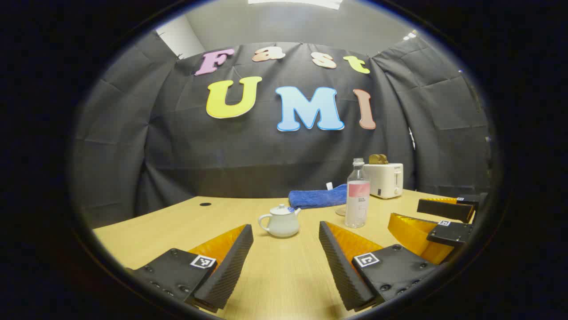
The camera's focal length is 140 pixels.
Along the camera's viewing axis, the small white teapot at pixel (x=280, y=222) is 314 mm out.
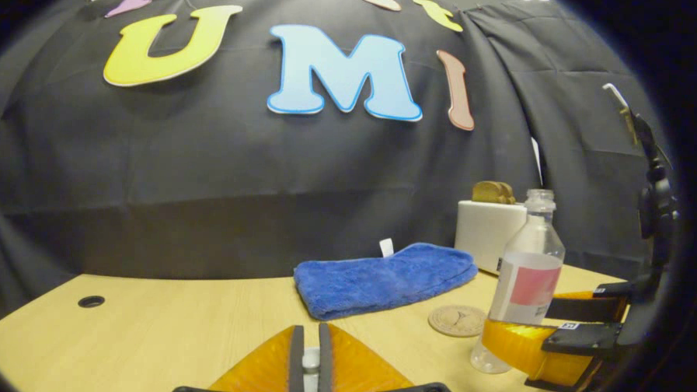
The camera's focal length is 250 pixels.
Along the camera's viewing axis, pixel (x=268, y=176) is 478 mm out.
